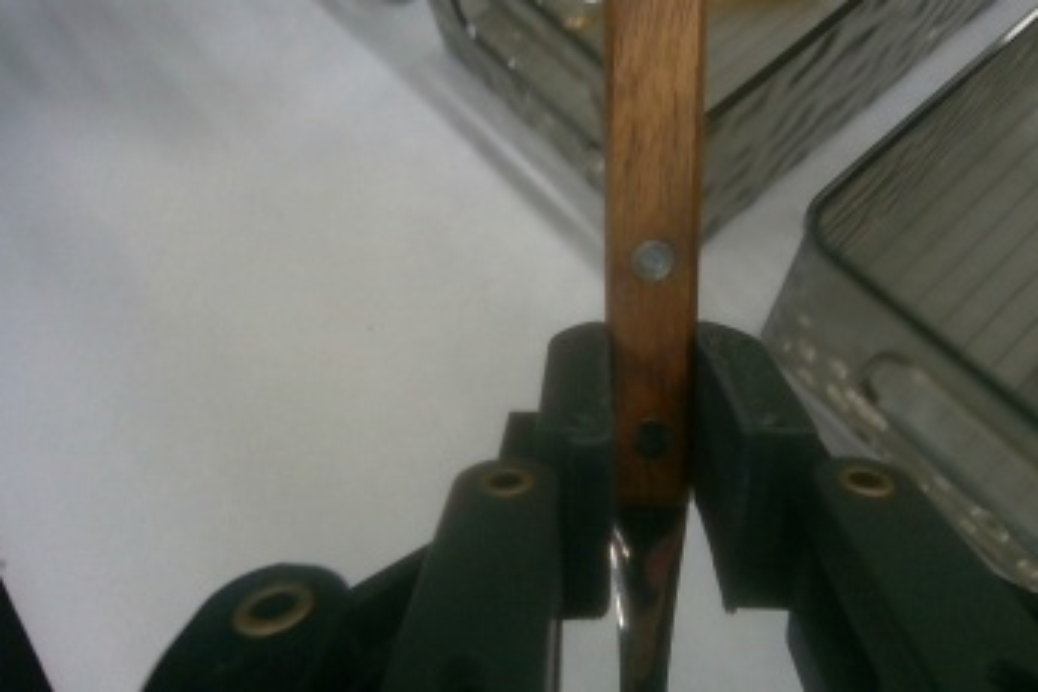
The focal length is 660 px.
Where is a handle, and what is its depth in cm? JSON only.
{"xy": [654, 151], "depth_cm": 8.2}
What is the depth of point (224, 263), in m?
0.254
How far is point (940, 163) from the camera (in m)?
0.240
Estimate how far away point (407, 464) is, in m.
0.220
